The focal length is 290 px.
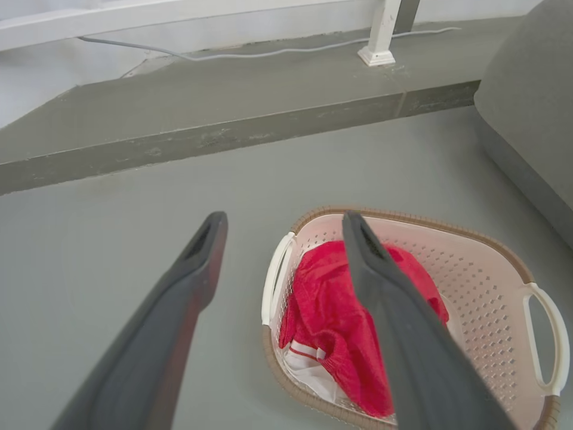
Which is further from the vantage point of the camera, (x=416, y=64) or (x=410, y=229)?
(x=416, y=64)

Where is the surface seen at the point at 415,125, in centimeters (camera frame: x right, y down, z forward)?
(29.6, -20.8, 67.6)

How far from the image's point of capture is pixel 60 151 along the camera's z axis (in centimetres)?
52.4

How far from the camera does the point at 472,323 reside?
1.287 feet

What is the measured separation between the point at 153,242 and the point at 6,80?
45.8 cm

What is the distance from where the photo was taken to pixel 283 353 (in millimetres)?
353

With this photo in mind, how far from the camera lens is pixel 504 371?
0.326m

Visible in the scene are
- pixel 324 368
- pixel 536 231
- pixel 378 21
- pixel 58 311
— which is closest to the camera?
pixel 324 368

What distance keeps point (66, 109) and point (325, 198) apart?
590 millimetres

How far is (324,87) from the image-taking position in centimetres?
64.3

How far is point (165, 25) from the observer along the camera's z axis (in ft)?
2.320

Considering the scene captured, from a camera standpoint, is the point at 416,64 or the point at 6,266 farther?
the point at 416,64

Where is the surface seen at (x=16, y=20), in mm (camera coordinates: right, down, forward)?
(-471, -340, 452)

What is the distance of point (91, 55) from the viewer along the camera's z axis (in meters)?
0.633

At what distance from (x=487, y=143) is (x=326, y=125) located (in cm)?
31.2

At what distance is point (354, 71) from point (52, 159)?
67.0 centimetres

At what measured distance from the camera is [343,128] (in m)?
0.664

